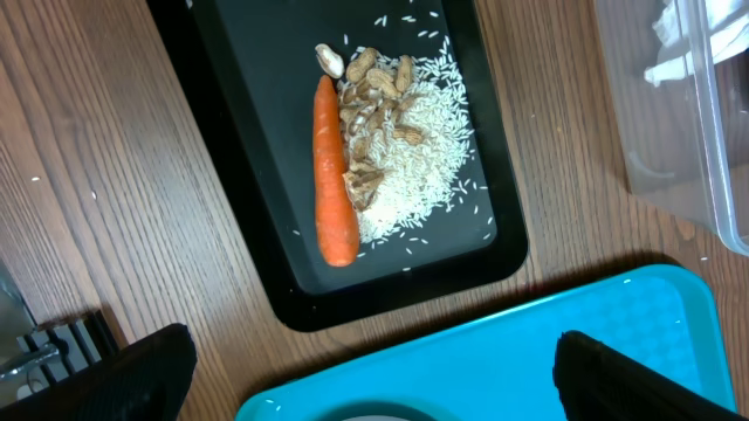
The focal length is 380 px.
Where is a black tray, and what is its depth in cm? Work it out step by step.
Pixel: (255, 130)
Opposite edges: (217, 169), (493, 95)
Size in the image = √((493 - 217)² + (169 - 95)²) = 286 px
Actual size ≈ 19.2 cm
Distance from the camera = focal length · actual size / size in the image = 380 · 19.2 / 286 = 25.5 cm
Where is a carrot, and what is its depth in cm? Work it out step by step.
Pixel: (336, 222)
Opposite edges: (319, 83), (342, 266)
Size in the image = √((342 - 319)² + (266 - 83)²) = 184 px
Actual size ≈ 13.0 cm
Distance from the camera = focal length · actual size / size in the image = 380 · 13.0 / 184 = 26.8 cm
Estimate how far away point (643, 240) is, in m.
0.30
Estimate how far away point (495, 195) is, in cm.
28.5
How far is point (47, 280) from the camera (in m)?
0.31
